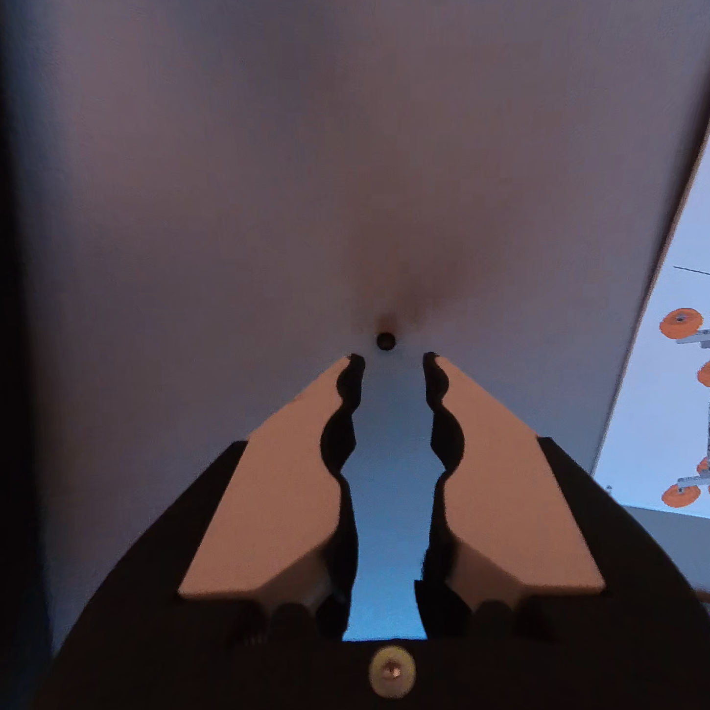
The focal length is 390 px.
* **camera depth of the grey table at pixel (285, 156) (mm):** 156
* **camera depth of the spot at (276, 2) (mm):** 152
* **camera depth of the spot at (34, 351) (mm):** 170
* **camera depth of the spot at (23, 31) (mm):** 158
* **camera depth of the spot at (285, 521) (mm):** 74
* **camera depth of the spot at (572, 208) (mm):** 150
